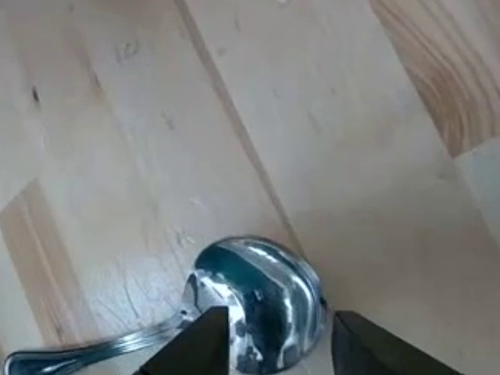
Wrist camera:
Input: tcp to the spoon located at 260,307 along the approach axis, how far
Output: 0.020 metres ahead.
